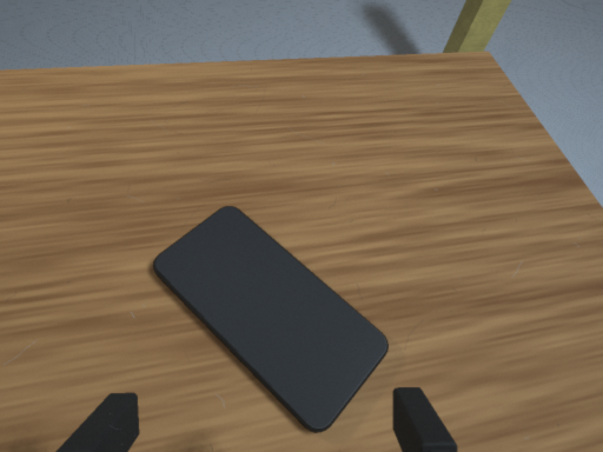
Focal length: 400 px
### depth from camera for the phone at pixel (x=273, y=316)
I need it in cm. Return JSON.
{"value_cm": 23.8}

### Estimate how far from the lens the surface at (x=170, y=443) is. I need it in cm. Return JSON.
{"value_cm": 20.4}

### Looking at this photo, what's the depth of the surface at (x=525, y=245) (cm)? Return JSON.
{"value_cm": 29.6}

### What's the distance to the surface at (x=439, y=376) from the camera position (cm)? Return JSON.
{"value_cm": 23.7}

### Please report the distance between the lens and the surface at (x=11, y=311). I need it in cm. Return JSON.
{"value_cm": 23.1}

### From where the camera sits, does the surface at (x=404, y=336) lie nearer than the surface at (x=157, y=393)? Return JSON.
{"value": false}

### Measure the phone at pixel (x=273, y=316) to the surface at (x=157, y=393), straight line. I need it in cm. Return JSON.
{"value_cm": 7.6}

